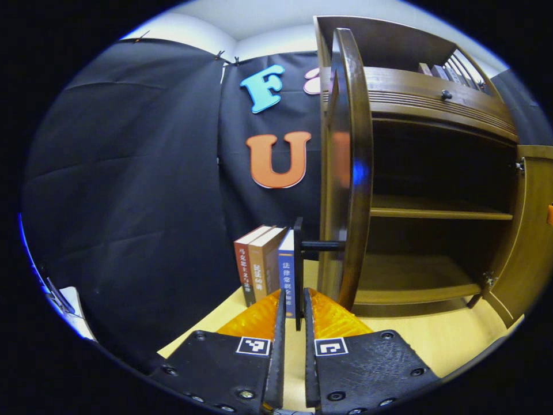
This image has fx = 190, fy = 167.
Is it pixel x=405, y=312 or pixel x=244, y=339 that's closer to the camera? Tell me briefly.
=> Pixel x=244, y=339, I think.
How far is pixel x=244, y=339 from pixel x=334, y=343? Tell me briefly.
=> About 4.2 centimeters, straight-line.
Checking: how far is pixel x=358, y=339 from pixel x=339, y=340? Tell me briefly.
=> Looks like 0.9 centimeters.
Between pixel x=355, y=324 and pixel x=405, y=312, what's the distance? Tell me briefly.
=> About 40.2 centimeters apart.
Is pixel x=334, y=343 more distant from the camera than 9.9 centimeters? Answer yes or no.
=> No.
